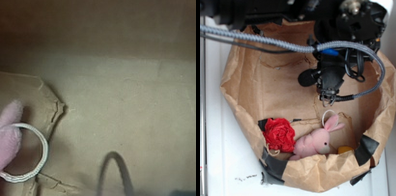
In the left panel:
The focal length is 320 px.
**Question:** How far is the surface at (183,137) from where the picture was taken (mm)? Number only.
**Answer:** 162

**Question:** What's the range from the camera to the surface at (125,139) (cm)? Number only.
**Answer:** 16.8

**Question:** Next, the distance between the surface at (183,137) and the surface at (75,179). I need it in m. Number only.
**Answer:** 0.061

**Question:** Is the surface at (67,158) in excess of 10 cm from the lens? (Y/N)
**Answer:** Y.

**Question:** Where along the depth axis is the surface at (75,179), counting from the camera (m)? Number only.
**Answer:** 0.169

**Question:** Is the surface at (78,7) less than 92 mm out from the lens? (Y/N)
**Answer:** N.

